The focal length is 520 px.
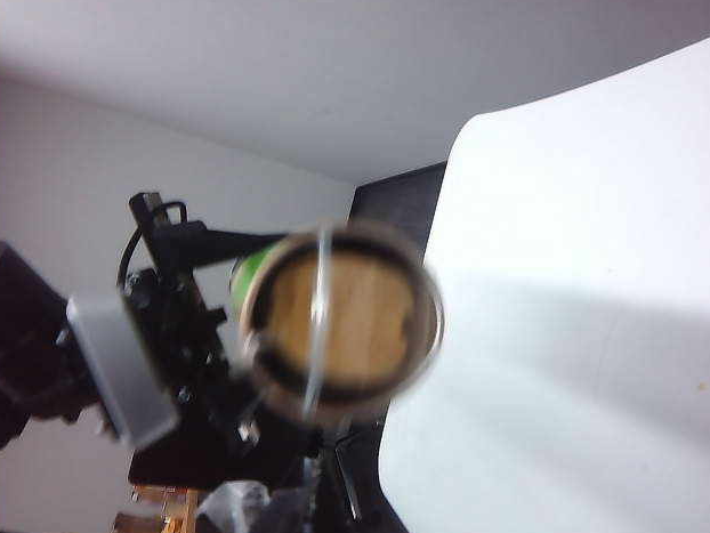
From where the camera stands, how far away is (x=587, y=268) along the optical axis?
385 millimetres

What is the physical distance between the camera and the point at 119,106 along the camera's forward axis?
2230 millimetres

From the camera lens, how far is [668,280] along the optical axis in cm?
31.4

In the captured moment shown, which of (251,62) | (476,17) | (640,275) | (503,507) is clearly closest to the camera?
(640,275)

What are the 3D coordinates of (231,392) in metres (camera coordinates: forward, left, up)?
(0.309, 0.073, -0.074)

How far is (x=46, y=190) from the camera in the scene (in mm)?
2324

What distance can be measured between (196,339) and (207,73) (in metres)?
1.474

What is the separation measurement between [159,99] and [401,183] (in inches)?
44.52

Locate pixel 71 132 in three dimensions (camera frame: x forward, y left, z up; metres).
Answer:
(2.327, 1.259, 0.593)

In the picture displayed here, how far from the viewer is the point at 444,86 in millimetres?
1362

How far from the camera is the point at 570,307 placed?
15.41 inches

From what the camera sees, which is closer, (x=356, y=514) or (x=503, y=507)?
(x=503, y=507)

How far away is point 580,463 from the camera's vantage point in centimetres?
34.1

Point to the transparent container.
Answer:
(319,317)

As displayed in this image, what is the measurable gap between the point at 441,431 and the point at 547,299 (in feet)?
0.619

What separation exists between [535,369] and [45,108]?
251.6 centimetres

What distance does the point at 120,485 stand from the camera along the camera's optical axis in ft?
7.734
